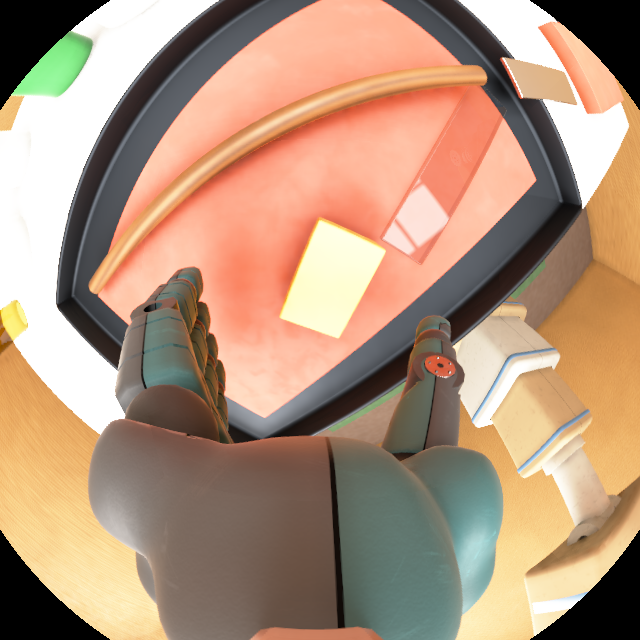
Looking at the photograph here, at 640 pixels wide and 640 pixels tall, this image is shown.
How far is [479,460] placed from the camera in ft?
0.127

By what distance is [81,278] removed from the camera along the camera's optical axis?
0.204 metres

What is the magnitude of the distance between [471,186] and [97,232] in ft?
1.416

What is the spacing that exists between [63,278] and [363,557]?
1.333 feet

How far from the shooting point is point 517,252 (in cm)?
20.4

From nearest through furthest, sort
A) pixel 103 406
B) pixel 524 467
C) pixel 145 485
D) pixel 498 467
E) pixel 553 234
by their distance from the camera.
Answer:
1. pixel 145 485
2. pixel 553 234
3. pixel 524 467
4. pixel 103 406
5. pixel 498 467

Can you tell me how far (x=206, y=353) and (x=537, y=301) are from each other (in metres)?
1.874

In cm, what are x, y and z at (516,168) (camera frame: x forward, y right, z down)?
(14.9, 21.9, -16.9)

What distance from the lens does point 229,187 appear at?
170 mm

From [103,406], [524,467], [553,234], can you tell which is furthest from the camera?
[103,406]

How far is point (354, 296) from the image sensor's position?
0.621 feet

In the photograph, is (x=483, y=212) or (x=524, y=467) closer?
(x=483, y=212)

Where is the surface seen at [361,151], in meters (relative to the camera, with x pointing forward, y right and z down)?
(0.158, 0.035, -0.144)

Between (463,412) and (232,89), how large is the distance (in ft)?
6.247

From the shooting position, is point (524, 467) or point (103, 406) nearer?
point (524, 467)

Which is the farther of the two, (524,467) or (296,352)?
(524,467)

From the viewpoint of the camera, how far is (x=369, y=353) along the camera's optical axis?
27.3 cm

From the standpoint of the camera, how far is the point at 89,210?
0.516 feet

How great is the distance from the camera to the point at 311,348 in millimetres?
257

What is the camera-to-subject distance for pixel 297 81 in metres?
0.121

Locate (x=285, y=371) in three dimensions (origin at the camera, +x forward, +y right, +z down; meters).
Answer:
(0.273, -0.042, 0.063)

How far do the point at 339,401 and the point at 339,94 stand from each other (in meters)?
0.334

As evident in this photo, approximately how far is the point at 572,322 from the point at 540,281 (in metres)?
0.466
